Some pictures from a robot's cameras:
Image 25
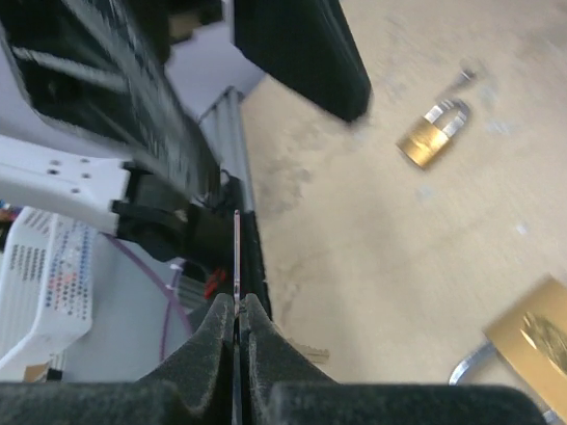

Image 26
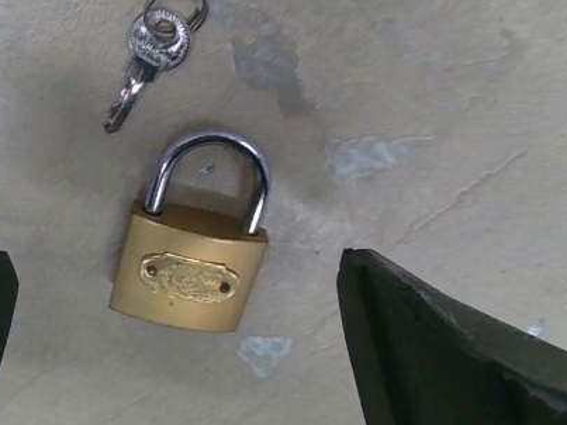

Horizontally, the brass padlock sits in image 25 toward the right.
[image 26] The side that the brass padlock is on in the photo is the left.
